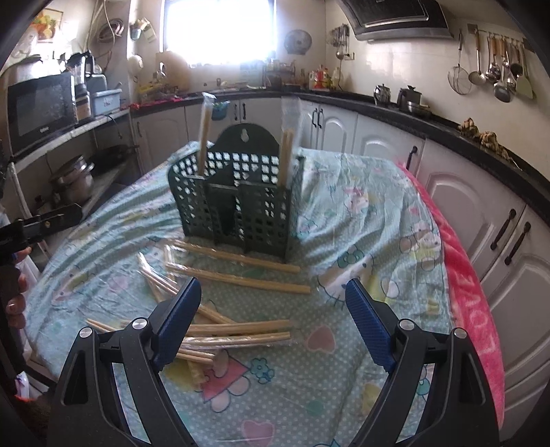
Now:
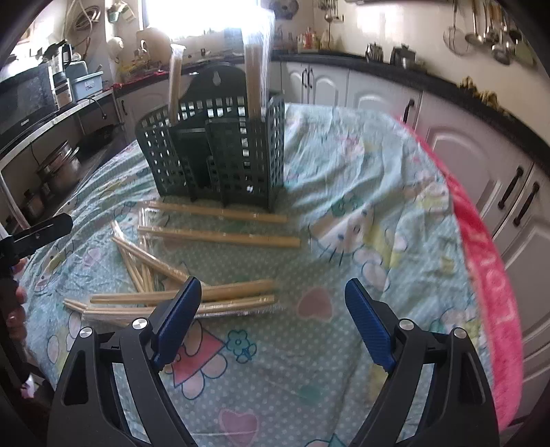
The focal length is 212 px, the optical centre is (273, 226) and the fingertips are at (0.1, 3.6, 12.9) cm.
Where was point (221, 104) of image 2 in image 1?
[246, 160]
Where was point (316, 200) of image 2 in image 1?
[324, 252]
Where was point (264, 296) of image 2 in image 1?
[281, 332]
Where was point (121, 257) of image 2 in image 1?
[149, 288]
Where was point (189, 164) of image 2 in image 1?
[217, 213]
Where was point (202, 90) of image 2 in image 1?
[230, 143]
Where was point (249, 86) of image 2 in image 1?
[281, 161]
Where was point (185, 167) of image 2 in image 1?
[213, 216]
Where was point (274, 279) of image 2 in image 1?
[289, 319]
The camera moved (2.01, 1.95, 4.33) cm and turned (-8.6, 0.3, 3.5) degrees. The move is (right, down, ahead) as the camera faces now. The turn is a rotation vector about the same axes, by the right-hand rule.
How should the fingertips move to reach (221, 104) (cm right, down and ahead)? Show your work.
Match in image 1: (246, 160)
Lens distortion: too large to triangulate
Depth by eye ≈ 23.0 cm
Right of the camera ≈ -6.6 cm
Down from the camera ≈ -15.3 cm
From the fingertips = (right, down, depth) - fingertips = (-6.6, -15.3, 23.0) - (0.1, 3.6, 12.9) = (-6.7, -18.9, 10.1) cm
Would closing now pinch that exact spot? no
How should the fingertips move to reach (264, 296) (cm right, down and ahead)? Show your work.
Match in image 1: (281, 332)
Lens distortion: too large to triangulate
Depth by eye ≈ 16.3 cm
Right of the camera ≈ -0.7 cm
Down from the camera ≈ 5.6 cm
From the fingertips = (right, down, depth) - fingertips = (-0.7, 5.6, 16.3) - (0.1, 3.6, 12.9) = (-0.8, 2.0, 3.4) cm
Would closing now pinch that exact spot? no
